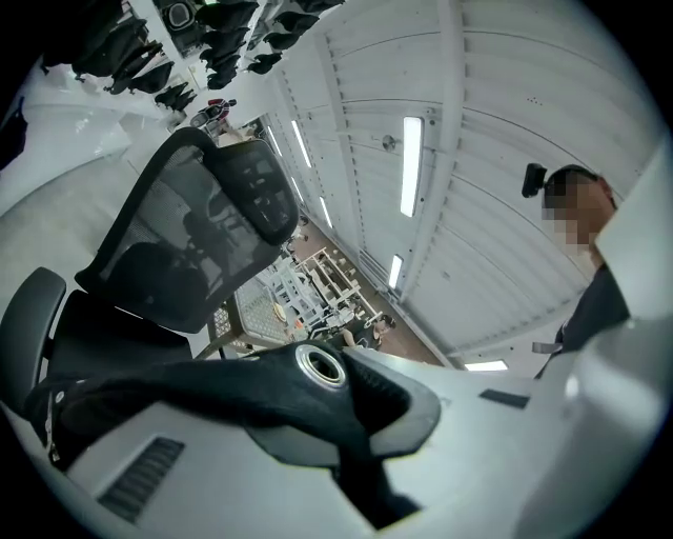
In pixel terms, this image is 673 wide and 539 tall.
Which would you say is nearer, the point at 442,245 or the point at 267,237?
the point at 267,237

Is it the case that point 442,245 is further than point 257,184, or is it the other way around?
point 442,245

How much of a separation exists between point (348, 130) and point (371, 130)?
2.013 feet

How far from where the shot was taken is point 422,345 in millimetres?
4013

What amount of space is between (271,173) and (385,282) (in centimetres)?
455.9

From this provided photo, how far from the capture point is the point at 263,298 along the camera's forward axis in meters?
1.166

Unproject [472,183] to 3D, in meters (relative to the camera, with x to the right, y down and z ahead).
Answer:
(1.498, -0.946, 1.297)

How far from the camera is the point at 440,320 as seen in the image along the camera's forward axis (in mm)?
3438

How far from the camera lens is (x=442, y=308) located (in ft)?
10.356

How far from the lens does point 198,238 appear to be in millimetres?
390

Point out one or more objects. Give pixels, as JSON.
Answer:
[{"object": "metal eyelet", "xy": [321, 366]}, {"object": "black bag strap", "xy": [210, 395]}, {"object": "chair", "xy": [184, 236]}]

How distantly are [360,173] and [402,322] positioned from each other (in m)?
4.144

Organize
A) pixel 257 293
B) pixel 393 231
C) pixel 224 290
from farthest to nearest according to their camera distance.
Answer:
pixel 393 231 → pixel 257 293 → pixel 224 290

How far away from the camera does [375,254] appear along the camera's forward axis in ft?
15.240

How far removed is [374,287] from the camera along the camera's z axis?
4.966 m

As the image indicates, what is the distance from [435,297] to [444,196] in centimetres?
230.3

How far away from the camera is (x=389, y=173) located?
2313 millimetres

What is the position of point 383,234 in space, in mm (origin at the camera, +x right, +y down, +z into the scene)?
(1134, -855, 3672)
